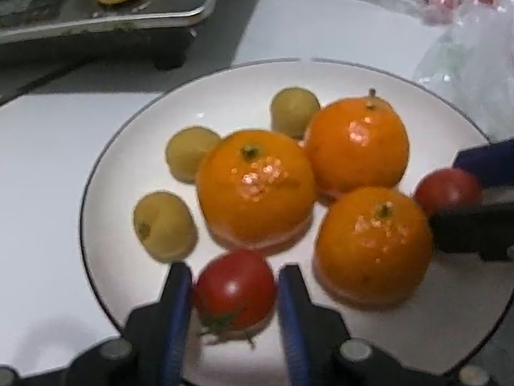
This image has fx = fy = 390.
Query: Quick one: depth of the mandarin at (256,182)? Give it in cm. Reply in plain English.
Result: Maybe 12.9 centimetres.
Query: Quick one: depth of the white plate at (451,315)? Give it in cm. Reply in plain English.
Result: Maybe 11.5 centimetres.
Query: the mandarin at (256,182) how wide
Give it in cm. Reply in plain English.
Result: Best guess: 4.1 centimetres.
